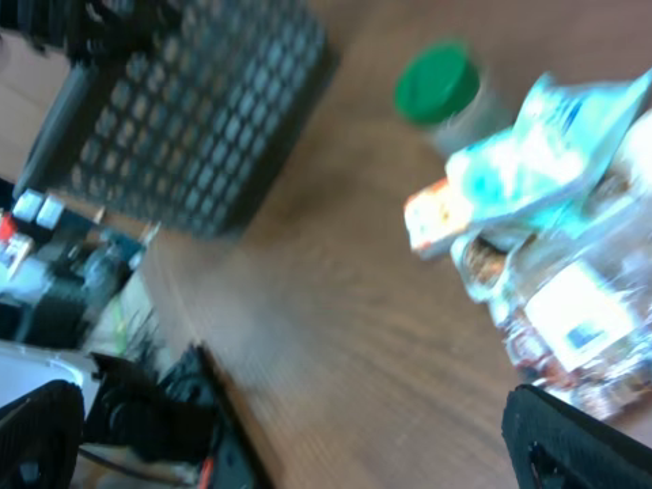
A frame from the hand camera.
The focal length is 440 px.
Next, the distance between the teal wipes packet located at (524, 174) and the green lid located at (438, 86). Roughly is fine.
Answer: Roughly 10 cm in a straight line.
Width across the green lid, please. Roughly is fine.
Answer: 6 cm, roughly.
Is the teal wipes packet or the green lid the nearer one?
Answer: That's the teal wipes packet.
